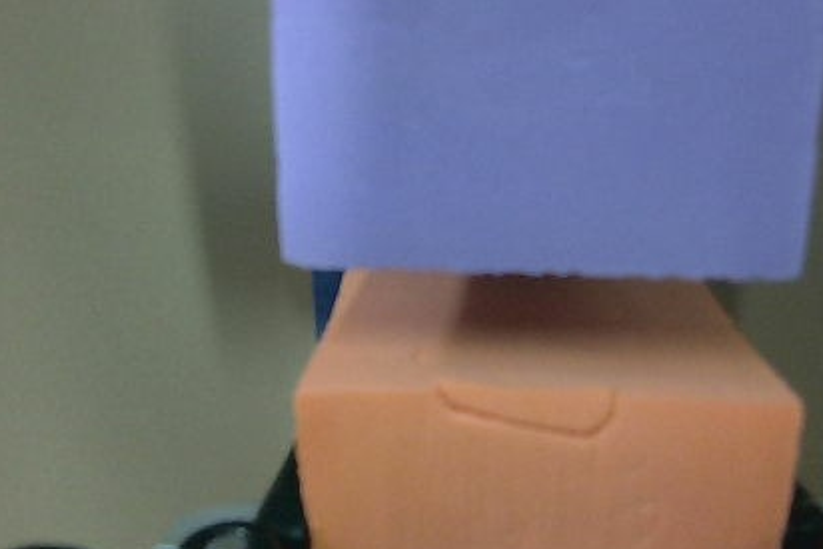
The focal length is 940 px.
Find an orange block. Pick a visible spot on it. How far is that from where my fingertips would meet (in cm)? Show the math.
Where the fingertips would meet: pixel (523, 445), depth ≈ 15.9 cm
Orange block: pixel (552, 522), depth ≈ 11.2 cm
Forward = object depth - fingertip depth = 11.2 - 15.9 = -4.7 cm
Right of the fingertips ≈ 0.0 cm
Down from the fingertips ≈ -0.2 cm
Straight-line distance = sqrt(forward^2 + right^2 + down^2) = sqrt((-4.7)^2 + 0.0^2 + (-0.2)^2) = 4.7 cm
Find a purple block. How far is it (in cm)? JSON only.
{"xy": [552, 0], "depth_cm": 9.7}
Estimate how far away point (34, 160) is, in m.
0.170
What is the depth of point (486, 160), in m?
0.102
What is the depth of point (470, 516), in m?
0.113
